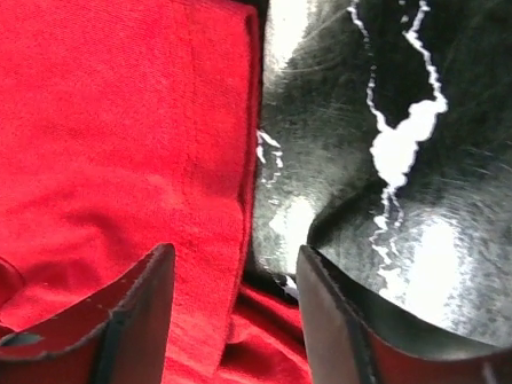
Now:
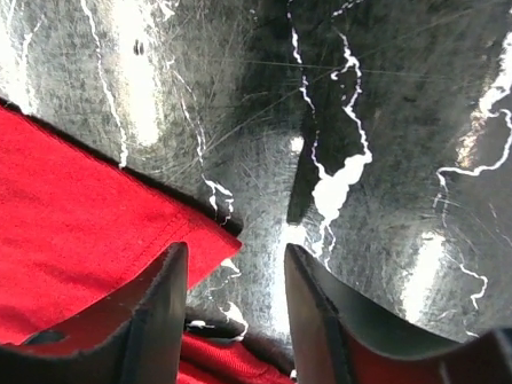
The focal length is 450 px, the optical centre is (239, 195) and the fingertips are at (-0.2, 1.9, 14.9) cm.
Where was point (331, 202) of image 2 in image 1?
[395, 164]
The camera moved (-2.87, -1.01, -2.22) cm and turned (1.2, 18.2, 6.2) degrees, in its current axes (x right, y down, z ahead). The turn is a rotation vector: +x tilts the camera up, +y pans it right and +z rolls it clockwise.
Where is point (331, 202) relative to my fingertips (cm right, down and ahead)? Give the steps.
Same point in image 1: (395, 164)
Lens distortion: small
With the camera's turn undone = (395, 164) rotated by (-1.2, -18.2, -6.2) degrees = (243, 167)
Parallax in x = 243 - 331 = -88 px
Pixels from centre = 243 - 239 = 4 px
Depth = (focal length × move right - pixels from centre × move ahead) / parallax = (450 × (-2.87) - 4 × (-2.22)) / (-88) = (-1291.5 - (-8.88)) / (-88) = -1282.62 / (-88) = 14.6 cm
Right of the camera = (x - centre x) × depth / focal length = (331 - 239) × 14.6 / 450 = 3.0 cm
Down from the camera = (y - centre y) × depth / focal length = (202 - 195) × 14.6 / 450 = 0.2 cm
From the fingertips = (right, down, depth) - fingertips = (3.0, 0.2, 14.6) - (-0.2, 1.9, 14.9) = (3.2, -1.7, -0.3) cm
If I closed now, would that point be between the fingertips? maybe
